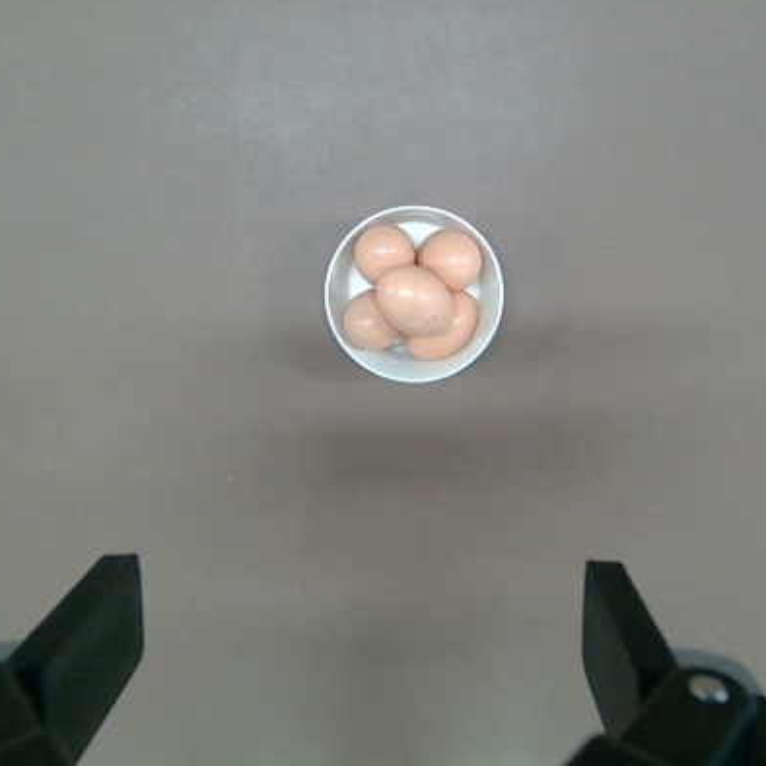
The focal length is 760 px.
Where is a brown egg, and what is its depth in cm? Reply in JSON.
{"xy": [428, 348], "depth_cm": 50.7}
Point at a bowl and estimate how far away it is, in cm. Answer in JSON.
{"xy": [417, 220], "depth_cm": 52.6}
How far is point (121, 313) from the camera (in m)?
0.548
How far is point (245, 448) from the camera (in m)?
0.564
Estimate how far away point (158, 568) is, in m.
0.577
